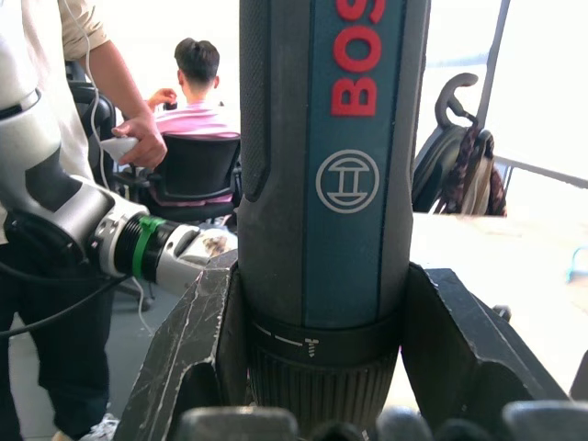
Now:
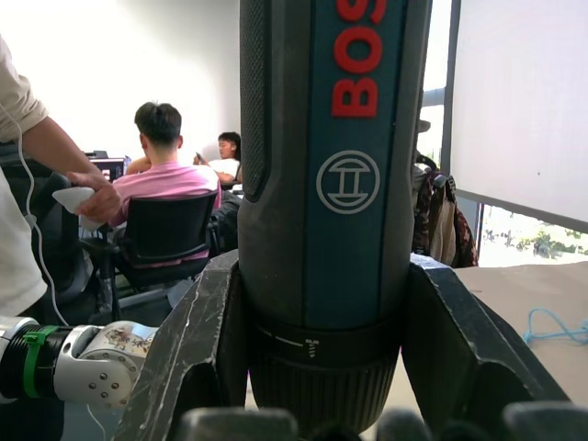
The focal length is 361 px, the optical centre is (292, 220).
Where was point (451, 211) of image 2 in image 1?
[488, 168]
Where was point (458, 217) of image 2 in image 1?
[494, 175]
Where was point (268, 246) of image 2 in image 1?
on the gripper
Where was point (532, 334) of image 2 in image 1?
[577, 270]
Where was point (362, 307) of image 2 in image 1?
on the gripper
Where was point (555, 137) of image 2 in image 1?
out of view
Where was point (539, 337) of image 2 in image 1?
[584, 273]
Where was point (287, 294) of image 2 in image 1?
on the gripper
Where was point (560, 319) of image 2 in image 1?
out of view
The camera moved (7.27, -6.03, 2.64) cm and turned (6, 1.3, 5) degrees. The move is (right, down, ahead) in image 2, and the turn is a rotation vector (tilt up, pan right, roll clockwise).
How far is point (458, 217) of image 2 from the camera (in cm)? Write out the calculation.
Same point in image 1: (494, 175)
Lens distortion: small
Without the rotation = (494, 175) rotated by (-6, -1.3, -5) degrees = (479, 197)
Shift in x = 479 − 458 = 21 px
Pixels from centre = 479 − 292 = 187 px
Depth = (focal length × move right − pixels from centre × move ahead) / shift = (361 × 7.27 − 187 × 2.64) / 21 = (2624.47 − 493.68) / 21 = 2130.79 / 21 = 101.5 cm
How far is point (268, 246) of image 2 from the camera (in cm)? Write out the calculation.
Same point in image 1: it moves with the camera, so can't triangulate
Depth by eye ≈ 6.9 cm
